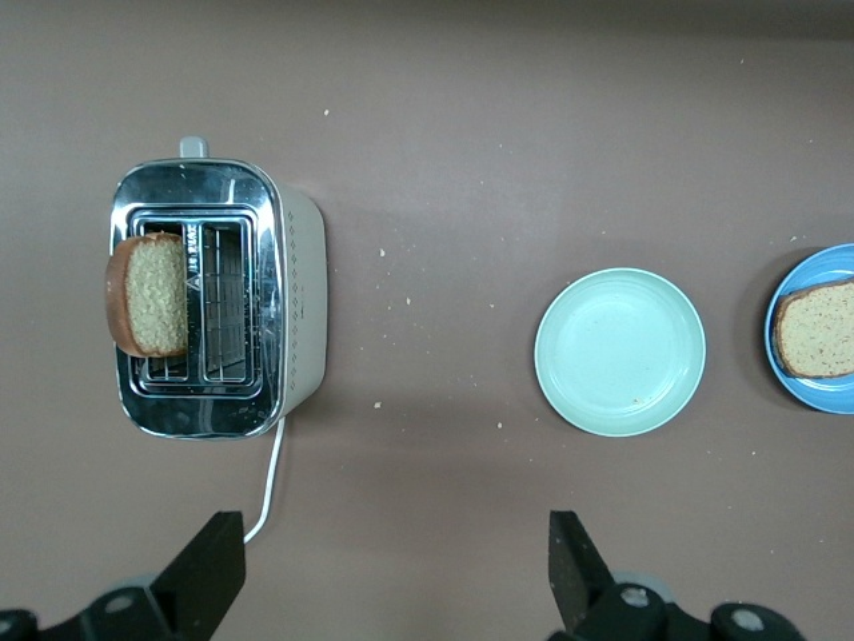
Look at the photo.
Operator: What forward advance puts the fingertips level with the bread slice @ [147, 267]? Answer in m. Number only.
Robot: 0.266
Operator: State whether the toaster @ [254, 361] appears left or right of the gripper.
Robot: left
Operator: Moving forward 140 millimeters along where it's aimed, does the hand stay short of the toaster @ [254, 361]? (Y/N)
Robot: Y.
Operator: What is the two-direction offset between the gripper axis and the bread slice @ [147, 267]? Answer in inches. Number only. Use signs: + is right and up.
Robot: (-8.8, 3.4)
